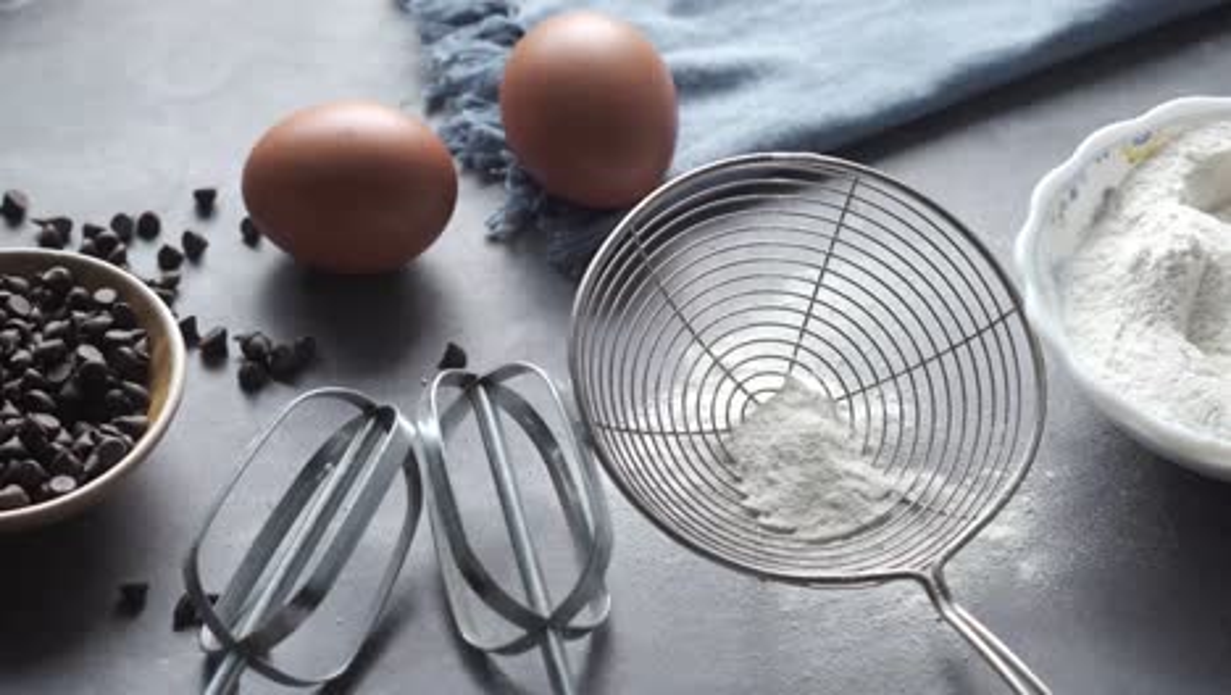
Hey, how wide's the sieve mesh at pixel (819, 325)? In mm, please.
About 122 mm, judging by the image.
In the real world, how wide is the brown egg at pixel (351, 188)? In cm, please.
Maybe 4.4 cm.
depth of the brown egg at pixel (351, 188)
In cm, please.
Close to 60.8 cm.
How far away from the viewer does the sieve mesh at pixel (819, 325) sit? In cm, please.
It's 62.3 cm away.
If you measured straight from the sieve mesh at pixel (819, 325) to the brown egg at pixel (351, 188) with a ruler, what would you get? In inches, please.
roughly 4.9 in
